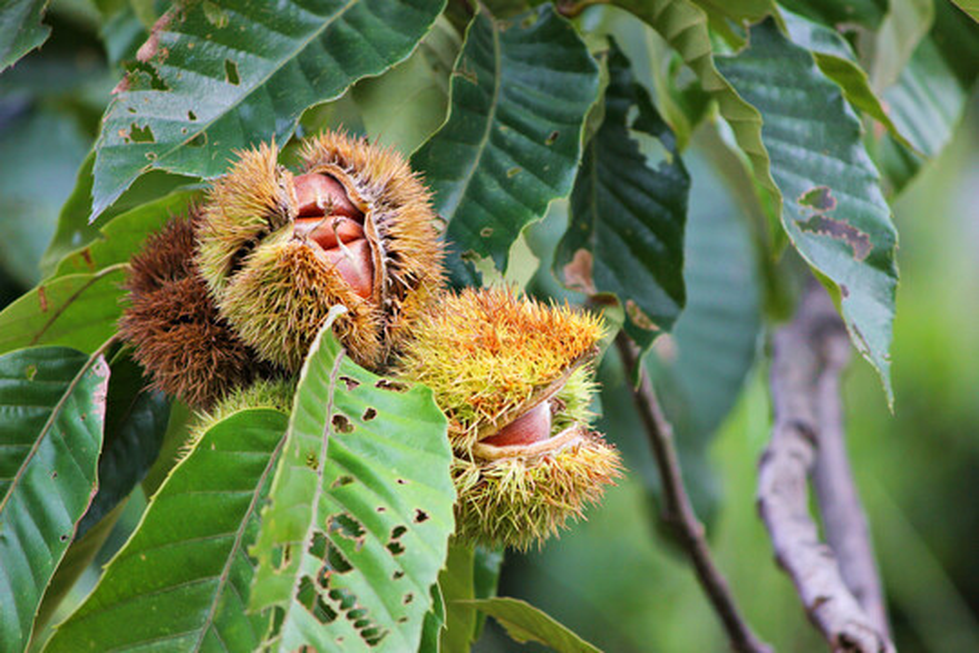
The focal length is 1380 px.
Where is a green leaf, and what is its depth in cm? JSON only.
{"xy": [823, 184], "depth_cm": 44.6}
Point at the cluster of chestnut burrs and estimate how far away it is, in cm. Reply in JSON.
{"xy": [388, 325], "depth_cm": 37.4}
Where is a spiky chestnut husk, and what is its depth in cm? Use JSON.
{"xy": [513, 410], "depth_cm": 36.0}
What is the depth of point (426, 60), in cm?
46.4
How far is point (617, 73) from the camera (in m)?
0.51
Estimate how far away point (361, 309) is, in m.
0.36
